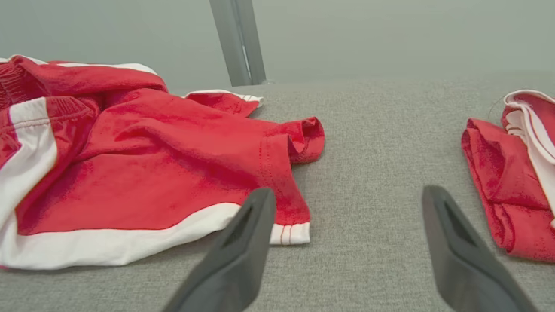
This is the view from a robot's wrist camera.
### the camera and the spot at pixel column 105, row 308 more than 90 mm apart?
yes

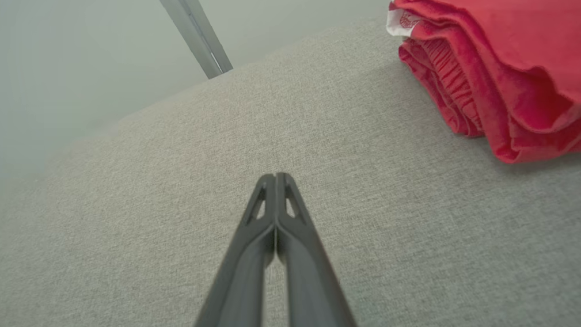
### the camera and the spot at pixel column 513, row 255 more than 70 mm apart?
yes

